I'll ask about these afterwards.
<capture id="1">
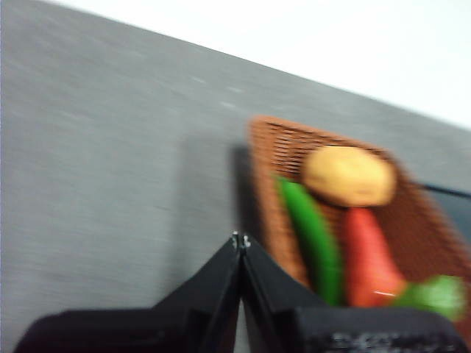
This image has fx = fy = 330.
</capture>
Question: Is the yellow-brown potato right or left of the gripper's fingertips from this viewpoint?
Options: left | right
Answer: right

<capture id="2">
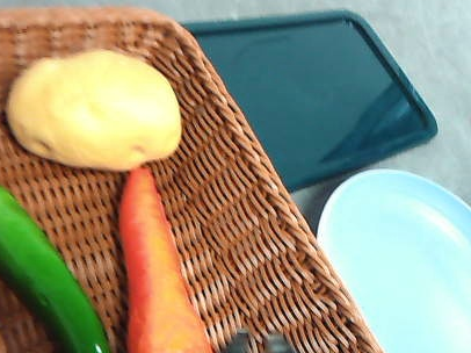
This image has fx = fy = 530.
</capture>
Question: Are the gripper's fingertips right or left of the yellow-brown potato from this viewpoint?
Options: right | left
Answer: right

